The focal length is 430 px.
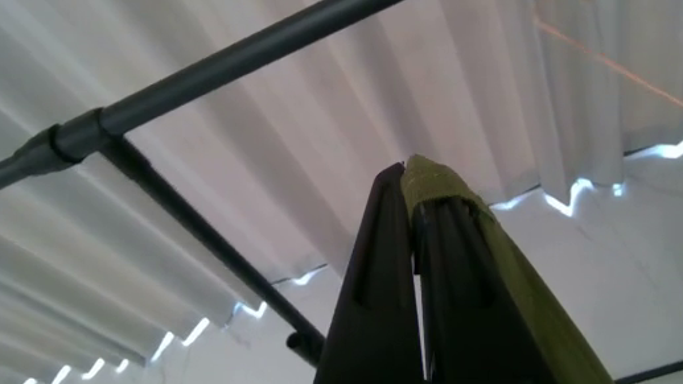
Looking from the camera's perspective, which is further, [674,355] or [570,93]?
[570,93]

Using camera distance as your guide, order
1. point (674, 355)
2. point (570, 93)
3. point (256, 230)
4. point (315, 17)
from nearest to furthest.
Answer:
point (315, 17) → point (674, 355) → point (570, 93) → point (256, 230)

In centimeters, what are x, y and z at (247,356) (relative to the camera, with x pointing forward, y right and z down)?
(156.3, -33.0, 59.1)

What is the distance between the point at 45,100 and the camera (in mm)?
1097

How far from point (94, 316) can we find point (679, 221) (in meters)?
1.942

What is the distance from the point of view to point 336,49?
1049 millimetres

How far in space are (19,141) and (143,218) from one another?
0.364 metres

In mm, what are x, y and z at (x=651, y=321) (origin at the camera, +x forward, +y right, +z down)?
(1045, 797, 333)

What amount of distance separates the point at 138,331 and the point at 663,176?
1.936 meters

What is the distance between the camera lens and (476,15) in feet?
3.311

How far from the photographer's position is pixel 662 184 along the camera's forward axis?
1.259 metres

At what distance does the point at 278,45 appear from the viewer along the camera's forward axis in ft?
0.945

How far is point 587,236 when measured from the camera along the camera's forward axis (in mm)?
1265

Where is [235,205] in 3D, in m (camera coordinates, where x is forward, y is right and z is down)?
(1.392, -0.332, 0.042)

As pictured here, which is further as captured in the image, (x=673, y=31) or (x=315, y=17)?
(x=673, y=31)

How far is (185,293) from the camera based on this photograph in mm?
1587

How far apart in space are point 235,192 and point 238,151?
7.31 inches

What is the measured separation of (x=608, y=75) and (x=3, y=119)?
153.7cm

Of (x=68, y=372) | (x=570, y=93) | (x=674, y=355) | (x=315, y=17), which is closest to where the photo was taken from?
(x=315, y=17)

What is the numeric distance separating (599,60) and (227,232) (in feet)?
4.045

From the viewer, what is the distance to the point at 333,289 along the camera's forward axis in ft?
5.188

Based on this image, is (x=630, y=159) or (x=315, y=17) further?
(x=630, y=159)

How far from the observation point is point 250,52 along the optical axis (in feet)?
0.955
